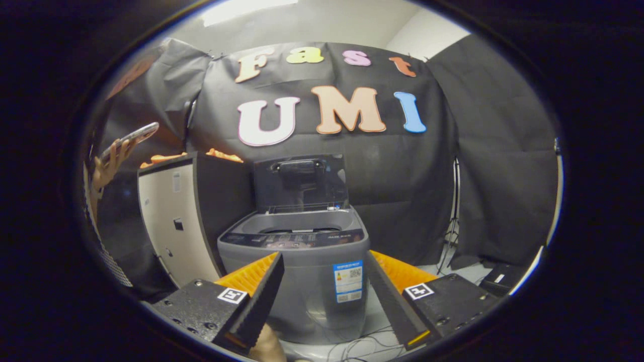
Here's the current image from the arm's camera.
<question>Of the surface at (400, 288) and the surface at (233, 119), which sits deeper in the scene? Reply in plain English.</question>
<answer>The surface at (233, 119).</answer>
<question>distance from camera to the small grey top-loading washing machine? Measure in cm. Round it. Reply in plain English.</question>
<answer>About 26 cm.</answer>
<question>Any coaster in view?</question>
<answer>nope</answer>
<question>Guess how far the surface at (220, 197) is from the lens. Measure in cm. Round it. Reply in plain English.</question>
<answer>It's roughly 38 cm from the lens.</answer>
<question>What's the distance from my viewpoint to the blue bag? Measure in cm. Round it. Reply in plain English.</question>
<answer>I don't see the blue bag anywhere in the frame.</answer>
